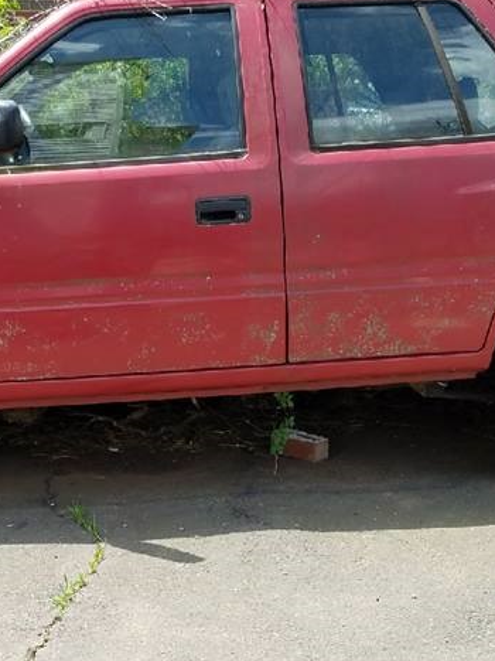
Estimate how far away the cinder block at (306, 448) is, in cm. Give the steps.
Endpoints: (284, 441), (329, 453)
Real span ≈ 19.2 cm
Span in pixels = √((329 - 284)² + (453 - 441)²) = 47 px
Focal length ≈ 1120 px
Depth = focal length · real span / span in pixels = 1120 · 19.2 / 47 = 457.5 cm
